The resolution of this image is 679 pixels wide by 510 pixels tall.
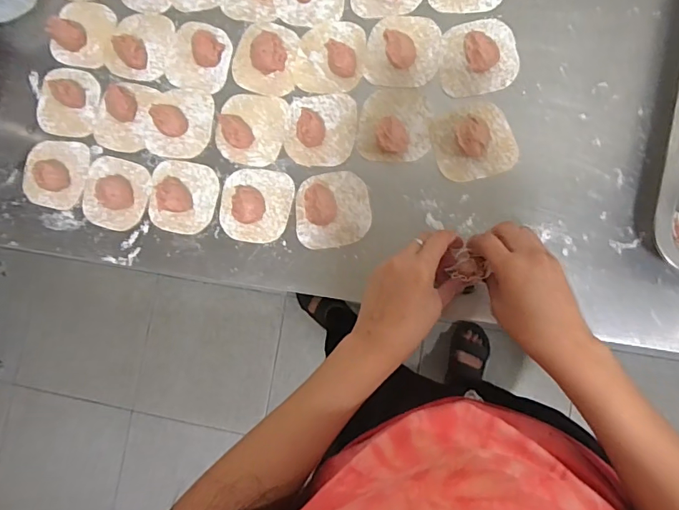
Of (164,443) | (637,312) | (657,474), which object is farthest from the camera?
(164,443)

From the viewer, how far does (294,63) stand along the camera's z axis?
0.514 metres

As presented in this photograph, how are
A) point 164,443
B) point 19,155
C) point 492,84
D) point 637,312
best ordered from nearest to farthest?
1. point 637,312
2. point 492,84
3. point 19,155
4. point 164,443

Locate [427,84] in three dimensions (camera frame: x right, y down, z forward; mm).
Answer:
(93, -177, 479)

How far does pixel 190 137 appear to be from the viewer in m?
0.531

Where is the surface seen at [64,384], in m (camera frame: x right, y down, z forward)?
(-0.787, 0.373, 1.407)

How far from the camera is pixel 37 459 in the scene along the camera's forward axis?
4.635 feet

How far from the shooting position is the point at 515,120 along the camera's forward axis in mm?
454

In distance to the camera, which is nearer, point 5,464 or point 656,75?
point 656,75

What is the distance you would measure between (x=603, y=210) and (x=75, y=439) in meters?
1.525

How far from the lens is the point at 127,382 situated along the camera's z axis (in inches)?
54.71

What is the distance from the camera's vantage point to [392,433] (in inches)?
12.94

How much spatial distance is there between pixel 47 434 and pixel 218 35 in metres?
1.367

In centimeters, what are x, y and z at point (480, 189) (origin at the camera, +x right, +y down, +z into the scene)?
(14.2, -6.6, 45.8)

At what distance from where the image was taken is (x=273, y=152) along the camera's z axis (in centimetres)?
50.9

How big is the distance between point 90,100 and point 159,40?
10.6 cm

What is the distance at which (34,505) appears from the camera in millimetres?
1410

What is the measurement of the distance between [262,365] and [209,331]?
0.597ft

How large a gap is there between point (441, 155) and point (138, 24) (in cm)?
38.8

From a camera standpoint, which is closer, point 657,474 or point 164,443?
point 657,474

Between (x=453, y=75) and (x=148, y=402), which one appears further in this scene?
(x=148, y=402)

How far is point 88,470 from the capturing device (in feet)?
4.613

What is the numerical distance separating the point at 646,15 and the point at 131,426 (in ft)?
4.927
